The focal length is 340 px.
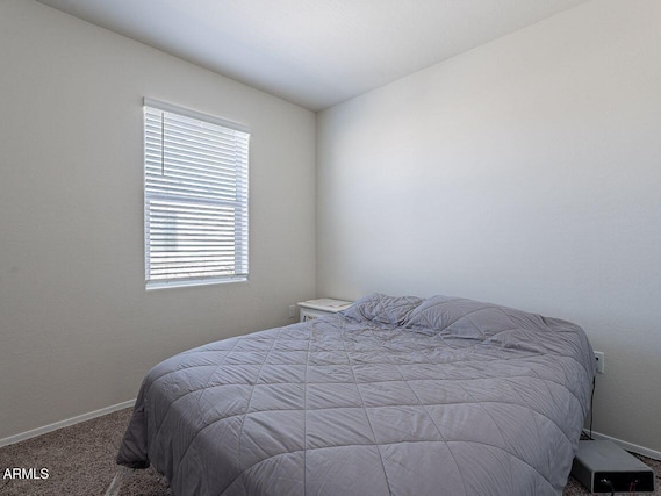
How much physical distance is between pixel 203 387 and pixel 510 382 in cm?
120

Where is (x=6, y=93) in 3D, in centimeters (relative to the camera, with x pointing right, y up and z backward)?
(-182, 87, -196)

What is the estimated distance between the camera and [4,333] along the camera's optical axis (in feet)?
6.46

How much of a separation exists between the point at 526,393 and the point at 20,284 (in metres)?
2.66

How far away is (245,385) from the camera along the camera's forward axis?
1.33 metres

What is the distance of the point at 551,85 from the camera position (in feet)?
6.98

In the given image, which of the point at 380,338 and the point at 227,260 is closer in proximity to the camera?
the point at 380,338

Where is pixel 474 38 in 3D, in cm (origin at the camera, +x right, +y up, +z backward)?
(101, 146, -235)

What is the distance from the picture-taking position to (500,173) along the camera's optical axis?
237 cm

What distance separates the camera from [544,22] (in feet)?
7.02

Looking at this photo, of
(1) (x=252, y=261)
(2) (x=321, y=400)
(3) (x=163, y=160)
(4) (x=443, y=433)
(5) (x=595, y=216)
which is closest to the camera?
(4) (x=443, y=433)

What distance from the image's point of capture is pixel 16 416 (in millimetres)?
2007

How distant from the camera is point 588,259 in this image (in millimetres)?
2000

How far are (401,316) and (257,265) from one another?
1492 millimetres

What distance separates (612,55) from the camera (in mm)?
1903

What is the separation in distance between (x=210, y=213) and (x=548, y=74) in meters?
2.64

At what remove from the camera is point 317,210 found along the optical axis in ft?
12.1

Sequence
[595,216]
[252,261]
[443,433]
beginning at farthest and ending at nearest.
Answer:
[252,261], [595,216], [443,433]

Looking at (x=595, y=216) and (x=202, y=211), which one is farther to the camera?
(x=202, y=211)

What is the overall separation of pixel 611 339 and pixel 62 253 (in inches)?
131

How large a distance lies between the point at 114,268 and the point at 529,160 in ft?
9.50

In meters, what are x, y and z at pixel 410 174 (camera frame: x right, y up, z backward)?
(0.69, 0.62, -2.89)

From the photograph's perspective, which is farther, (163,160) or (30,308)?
(163,160)
